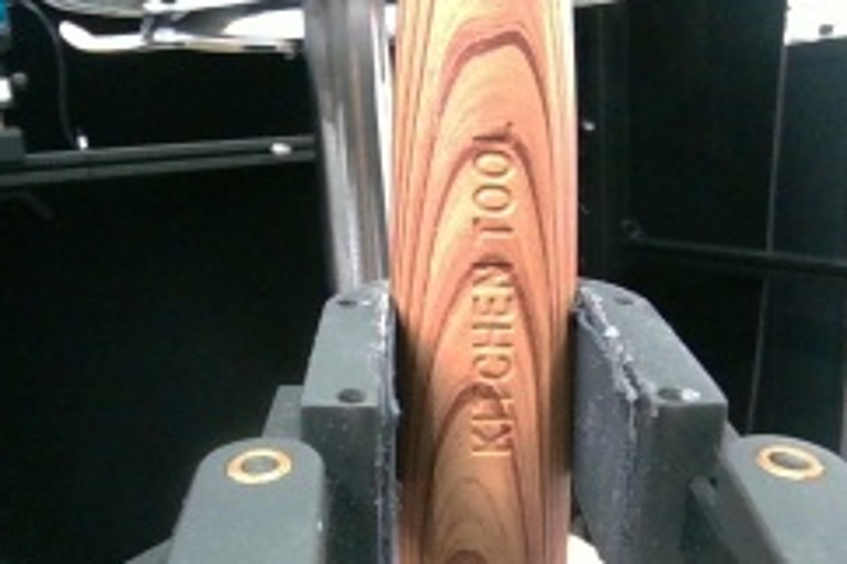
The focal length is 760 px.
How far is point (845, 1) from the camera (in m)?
2.809
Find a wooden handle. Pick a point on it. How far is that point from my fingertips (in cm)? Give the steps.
Where the fingertips would meet: at (495, 384), depth: about 11.2 cm
Wooden handle: at (484, 99), depth: about 9.5 cm
Forward = object depth - fingertip depth = 9.5 - 11.2 = -1.7 cm
Right of the fingertips: about -0.3 cm
Down from the fingertips: about -3.7 cm
Straight-line distance = sqrt(forward^2 + right^2 + down^2) = sqrt((-1.7)^2 + (-0.3)^2 + (-3.7)^2) = 4.1 cm
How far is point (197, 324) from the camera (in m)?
1.125
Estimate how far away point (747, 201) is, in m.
1.184
